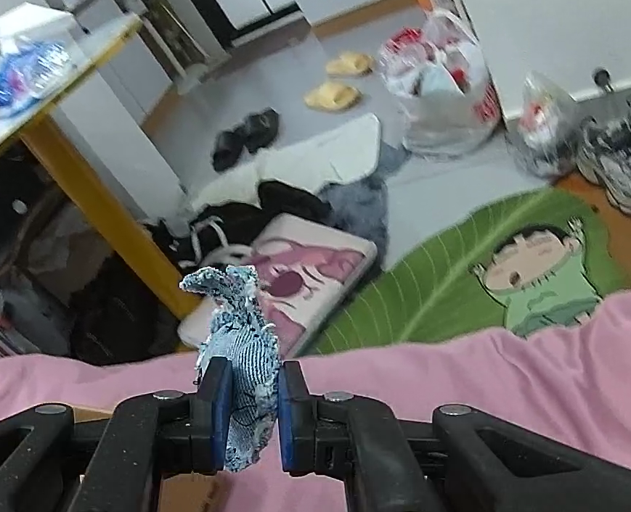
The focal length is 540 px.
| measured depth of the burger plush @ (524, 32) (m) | no burger plush visible |
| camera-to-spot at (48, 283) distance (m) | 1.5 |
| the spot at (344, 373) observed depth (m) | 0.4 |
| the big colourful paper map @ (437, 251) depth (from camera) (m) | can't see any big colourful paper map |
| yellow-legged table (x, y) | (52, 104) |
